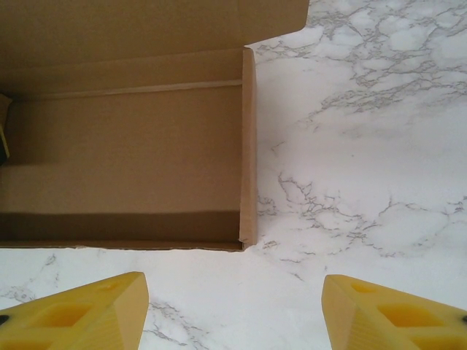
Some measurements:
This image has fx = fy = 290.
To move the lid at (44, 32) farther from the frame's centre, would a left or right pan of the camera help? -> Right.
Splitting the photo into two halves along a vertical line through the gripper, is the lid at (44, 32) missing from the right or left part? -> Right.
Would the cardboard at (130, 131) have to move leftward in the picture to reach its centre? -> No.
